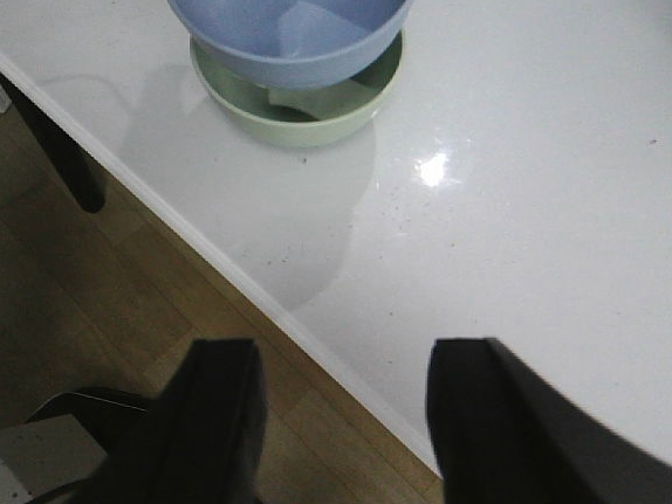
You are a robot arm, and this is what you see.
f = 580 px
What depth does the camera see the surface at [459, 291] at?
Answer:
roughly 350 mm
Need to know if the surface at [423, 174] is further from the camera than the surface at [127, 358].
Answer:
no
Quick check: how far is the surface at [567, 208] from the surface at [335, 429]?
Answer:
roughly 789 mm
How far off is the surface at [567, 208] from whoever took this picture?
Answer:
roughly 375 mm
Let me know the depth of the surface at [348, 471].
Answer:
roughly 1038 mm
